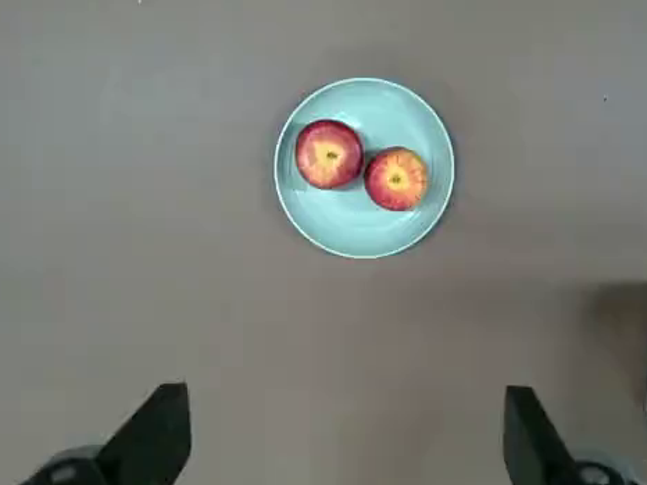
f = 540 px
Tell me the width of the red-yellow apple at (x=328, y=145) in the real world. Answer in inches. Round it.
Maybe 3 in.
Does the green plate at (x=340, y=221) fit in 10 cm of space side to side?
no
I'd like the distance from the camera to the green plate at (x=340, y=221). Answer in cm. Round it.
Close to 61 cm.
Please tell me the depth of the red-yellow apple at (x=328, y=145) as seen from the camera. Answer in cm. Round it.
Roughly 54 cm from the viewpoint.
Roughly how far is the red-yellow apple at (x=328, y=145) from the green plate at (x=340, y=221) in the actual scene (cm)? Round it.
About 11 cm apart.
